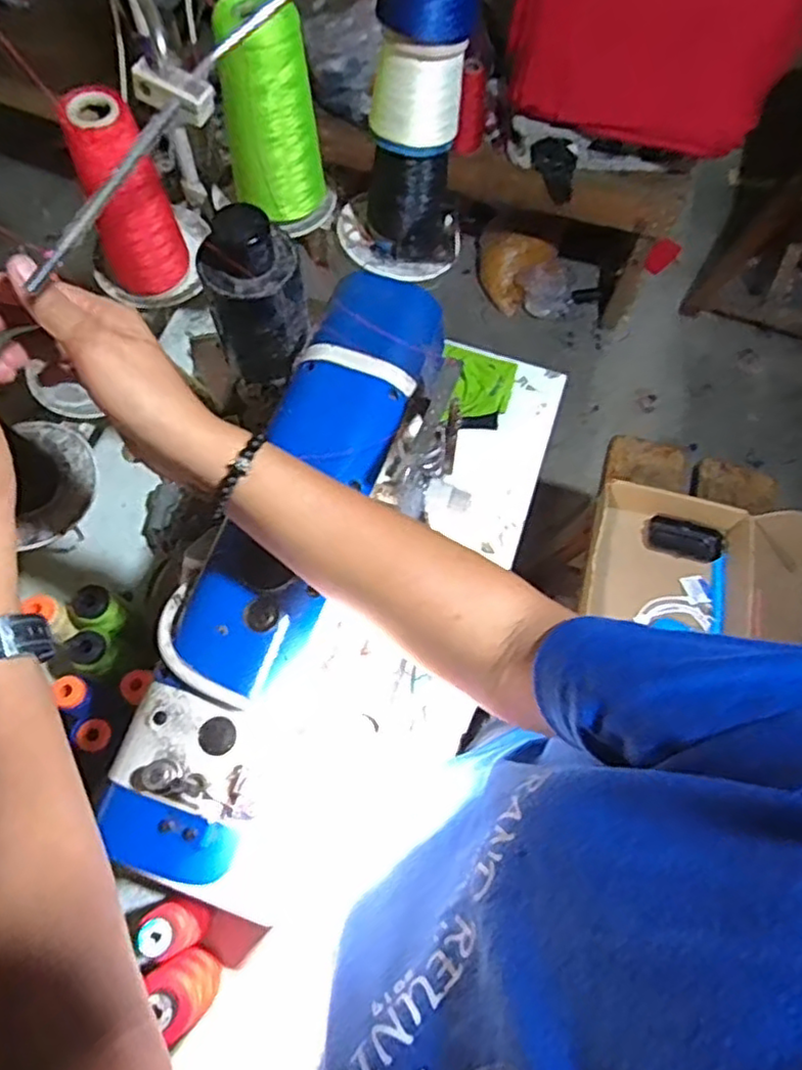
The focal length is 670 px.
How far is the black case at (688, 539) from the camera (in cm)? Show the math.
Edges: (644, 529), (723, 548)
Physical size ≈ 12.4 cm
Size in pixels = √((723 − 644)² + (548 − 529)²) = 81 px
Distance = focal length × physical size / size in pixels = 670 × 12.4 / 81 = 102.6 cm
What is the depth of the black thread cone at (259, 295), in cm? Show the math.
Edges: (228, 204), (284, 381)
Physical size ≈ 14.1 cm
Size in pixels = √((284 − 228)² + (381 − 204)²) = 186 px
Distance = focal length × physical size / size in pixels = 670 × 14.1 / 186 = 50.8 cm
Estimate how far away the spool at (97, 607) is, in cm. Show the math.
Edges: (67, 610), (126, 610)
Physical size ≈ 6.1 cm
Size in pixels = 126 − 67 = 59 px
Distance = focal length × physical size / size in pixels = 670 × 6.1 / 59 = 69.3 cm
